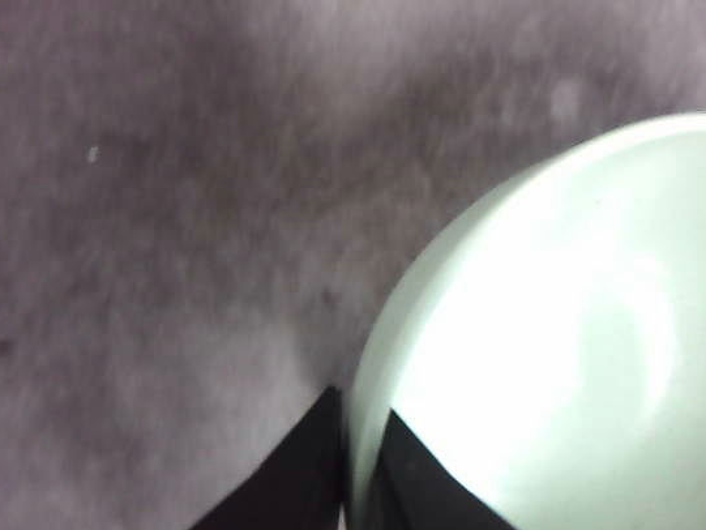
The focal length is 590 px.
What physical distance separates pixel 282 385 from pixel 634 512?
100 mm

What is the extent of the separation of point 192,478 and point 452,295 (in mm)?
79

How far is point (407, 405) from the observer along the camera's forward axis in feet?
0.482

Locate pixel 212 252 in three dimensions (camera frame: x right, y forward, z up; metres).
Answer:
(-0.034, 0.142, 0.003)

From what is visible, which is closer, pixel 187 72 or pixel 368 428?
pixel 368 428

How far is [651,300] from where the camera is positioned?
16.2cm

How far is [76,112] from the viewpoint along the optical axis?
132mm

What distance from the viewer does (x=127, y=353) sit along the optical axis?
140 millimetres

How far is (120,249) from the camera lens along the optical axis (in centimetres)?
13.7

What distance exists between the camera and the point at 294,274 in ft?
0.487

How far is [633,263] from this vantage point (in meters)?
0.159

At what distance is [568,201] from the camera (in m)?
0.145

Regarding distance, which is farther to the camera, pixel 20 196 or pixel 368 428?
pixel 20 196

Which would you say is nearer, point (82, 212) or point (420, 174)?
point (82, 212)

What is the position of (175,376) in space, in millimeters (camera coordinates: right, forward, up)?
(-43, 143, -27)

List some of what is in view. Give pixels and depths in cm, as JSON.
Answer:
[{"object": "green bowl", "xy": [576, 367], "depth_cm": 16.6}]

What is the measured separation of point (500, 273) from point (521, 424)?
0.043m

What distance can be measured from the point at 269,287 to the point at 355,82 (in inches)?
2.18
